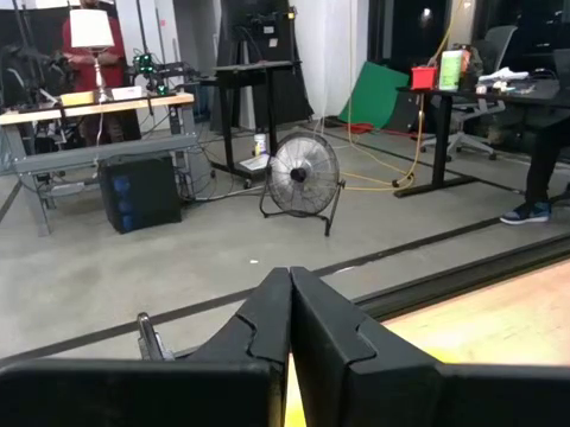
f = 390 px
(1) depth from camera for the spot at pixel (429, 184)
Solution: 2.93m
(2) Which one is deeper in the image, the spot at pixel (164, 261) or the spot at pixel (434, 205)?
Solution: the spot at pixel (434, 205)
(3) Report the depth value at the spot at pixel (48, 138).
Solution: 2.75m
